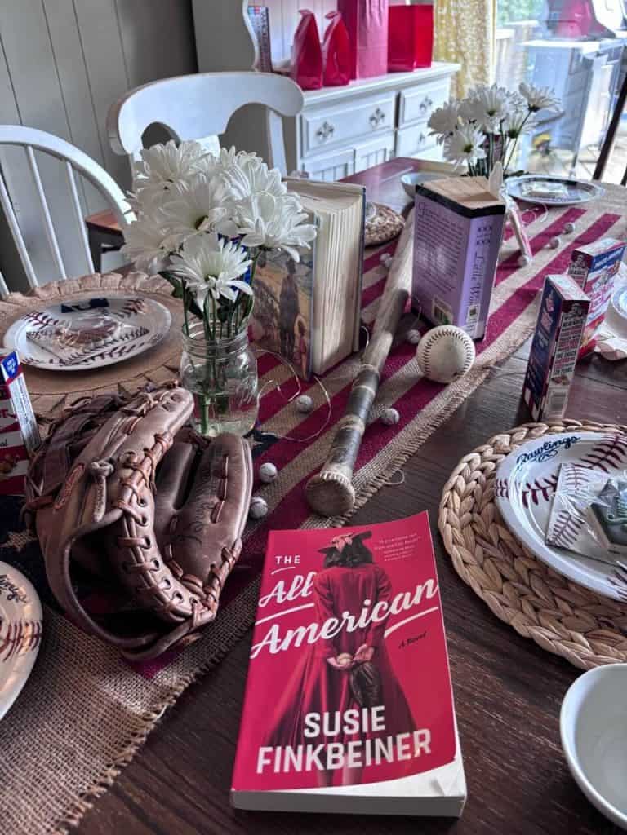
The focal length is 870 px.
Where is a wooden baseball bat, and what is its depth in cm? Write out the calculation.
Position in the image: (366, 386)
Endpoints: (322, 514), (413, 211)
Apparent size = sqrt((413 - 322)**2 + (514 - 211)**2) = 316 px
Real size ~ 38.8 cm
Distance = focal length * real size / apparent size = 870 * 38.8 / 316 = 106.8 cm
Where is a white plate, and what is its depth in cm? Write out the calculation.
Position in the image: (111, 350)
Endpoints: (4, 345), (170, 320)
Apparent size = sqrt((170 - 4)**2 + (345 - 320)**2) = 168 px
Real size ~ 23.4 cm
Distance = focal length * real size / apparent size = 870 * 23.4 / 168 = 121.2 cm
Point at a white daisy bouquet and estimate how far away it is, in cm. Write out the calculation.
Position in the image: (211, 228)
Endpoints: (172, 141), (247, 321)
Apparent size = sqrt((247 - 172)**2 + (321 - 141)**2) = 195 px
Real size ~ 19.8 cm
Distance = focal length * real size / apparent size = 870 * 19.8 / 195 = 88.3 cm
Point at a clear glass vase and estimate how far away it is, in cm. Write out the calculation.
Position in the image: (220, 381)
Endpoints: (201, 321), (236, 433)
Apparent size = sqrt((236 - 201)**2 + (433 - 321)**2) = 117 px
Real size ~ 13.6 cm
Distance = focal length * real size / apparent size = 870 * 13.6 / 117 = 101.1 cm
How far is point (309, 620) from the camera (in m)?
0.801
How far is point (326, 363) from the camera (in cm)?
119.7
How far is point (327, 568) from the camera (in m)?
0.847
